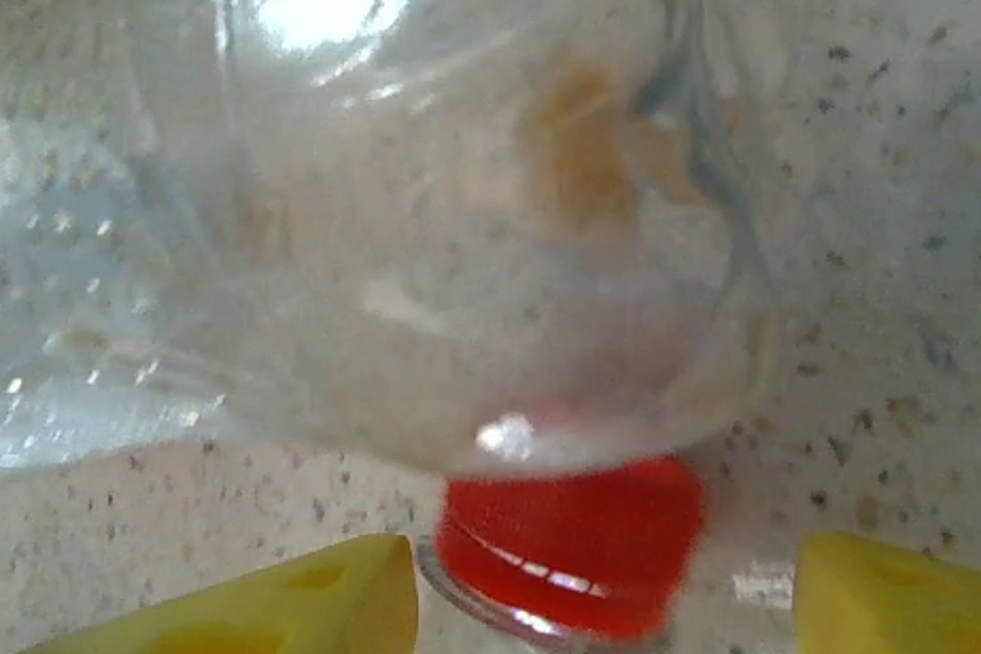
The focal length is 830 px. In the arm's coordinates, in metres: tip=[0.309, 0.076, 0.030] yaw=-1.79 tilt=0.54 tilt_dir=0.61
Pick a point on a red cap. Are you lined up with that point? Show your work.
Red cap: pixel (584, 555)
Where the gripper would land: (603, 576)
Offset right in the image ≈ -0.002 m
Offset up in the image ≈ 0.003 m
Image right, in the arm's axes = (cos(yaw), sin(yaw)) = (cos(-1.79), sin(-1.79)) = (-0.217, -0.976)
Image up, in the arm's axes = (-sin(yaw), cos(yaw)) = (0.976, -0.217)
Move = offset right × image right + offset up × image up = -0.002 × (-0.217, -0.976) + 0.003 × (0.976, -0.217) = (0.003, 0.001) m
Target = tip + move = (0.309, 0.076) + (0.003, 0.001) = (0.312, 0.077) m
Distance to move = √(0.003² + 0.001²) = 0.003 m
Lined up (within 0.02 m)? 0.003 < 0.02, so yes
